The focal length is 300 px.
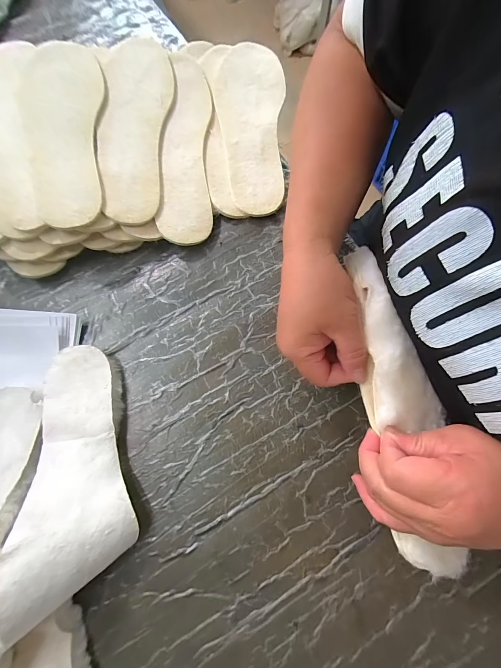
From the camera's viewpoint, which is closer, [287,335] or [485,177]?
[485,177]

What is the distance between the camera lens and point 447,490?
17.6 cm

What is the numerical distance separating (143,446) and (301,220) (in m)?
0.26

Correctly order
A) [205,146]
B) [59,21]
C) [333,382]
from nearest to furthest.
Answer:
1. [333,382]
2. [205,146]
3. [59,21]

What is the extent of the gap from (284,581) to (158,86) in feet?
1.81

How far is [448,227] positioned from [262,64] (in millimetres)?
391

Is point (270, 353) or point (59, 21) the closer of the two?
point (270, 353)

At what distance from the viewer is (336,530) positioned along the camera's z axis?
27.1cm

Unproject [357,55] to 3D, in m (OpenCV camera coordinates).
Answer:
(0.083, -0.215, 0.230)

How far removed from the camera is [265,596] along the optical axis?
10.23 inches

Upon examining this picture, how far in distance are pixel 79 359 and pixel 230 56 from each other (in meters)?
0.44

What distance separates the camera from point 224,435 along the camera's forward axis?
299 mm

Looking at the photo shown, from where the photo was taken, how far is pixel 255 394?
30.8cm

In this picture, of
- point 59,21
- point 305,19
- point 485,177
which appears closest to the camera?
point 485,177

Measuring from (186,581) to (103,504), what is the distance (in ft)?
0.33

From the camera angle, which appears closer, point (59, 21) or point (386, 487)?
point (386, 487)

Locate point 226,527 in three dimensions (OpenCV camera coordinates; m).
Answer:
(-0.022, 0.179, 0.276)

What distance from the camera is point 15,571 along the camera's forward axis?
21.4 centimetres

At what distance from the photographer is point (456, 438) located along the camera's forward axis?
0.21 metres

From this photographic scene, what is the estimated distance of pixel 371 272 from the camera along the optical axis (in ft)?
0.83

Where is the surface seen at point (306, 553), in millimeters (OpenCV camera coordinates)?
(50, 197, 267)

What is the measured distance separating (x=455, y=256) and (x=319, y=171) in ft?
0.39

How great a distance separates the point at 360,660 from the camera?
0.24 metres
